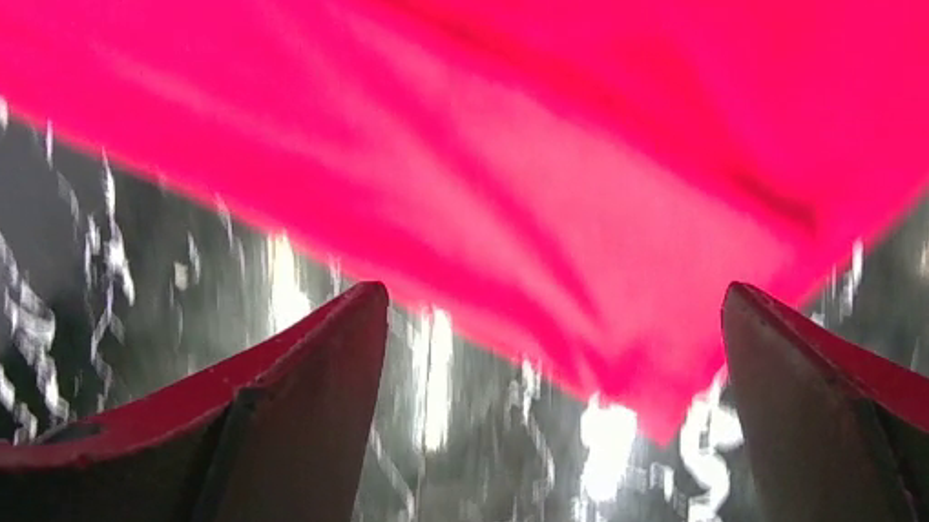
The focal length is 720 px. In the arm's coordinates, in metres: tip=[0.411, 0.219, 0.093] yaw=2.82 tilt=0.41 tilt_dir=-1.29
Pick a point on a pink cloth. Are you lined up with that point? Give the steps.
Pink cloth: pixel (566, 42)
Where the gripper would land: (616, 139)
Error right in the image ≈ -0.015 m
Error up in the image ≈ 0.030 m
Image right, in the arm's axes = (cos(yaw), sin(yaw)) = (cos(2.82), sin(2.82)) = (-0.949, 0.316)
Image up, in the arm's axes = (-sin(yaw), cos(yaw)) = (-0.316, -0.949)
Move = error right · image right + error up · image up = -0.015 · (-0.949, 0.316) + 0.030 · (-0.316, -0.949) = (0.005, -0.033) m
Target = tip + move = (0.411, 0.219) + (0.005, -0.033) = (0.416, 0.186) m
Distance to move = √(0.005² + (-0.033)²) = 0.033 m
Lined up (within 0.02 m)? 0.033 ≥ 0.02, so no
